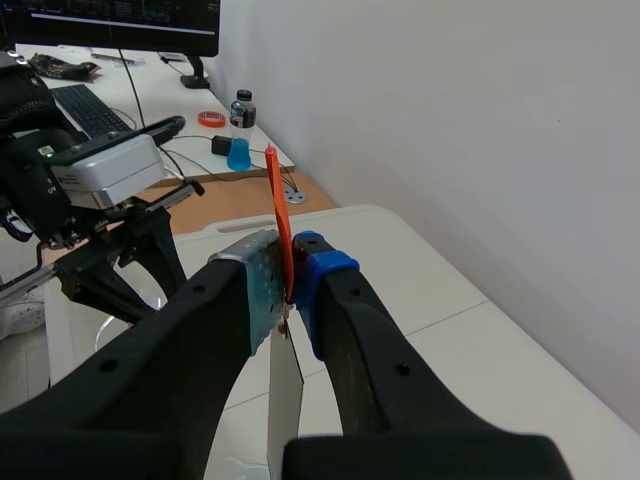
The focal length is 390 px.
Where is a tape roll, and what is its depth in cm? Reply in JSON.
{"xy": [208, 119], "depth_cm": 131.6}
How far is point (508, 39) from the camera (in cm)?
60.7
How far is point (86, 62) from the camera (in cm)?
144.3
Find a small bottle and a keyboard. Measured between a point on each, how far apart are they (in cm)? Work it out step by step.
Small bottle: pixel (238, 140), depth ≈ 108.7 cm
Keyboard: pixel (85, 106), depth ≈ 120.9 cm
Difference across the image ≈ 52.8 cm
Depth difference = 120.9 - 108.7 = 12.2 cm
Distance = √(difference across the image² + depth difference²) = √(52.8² + 12.2²) = 54.2 cm
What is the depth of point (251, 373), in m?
0.413
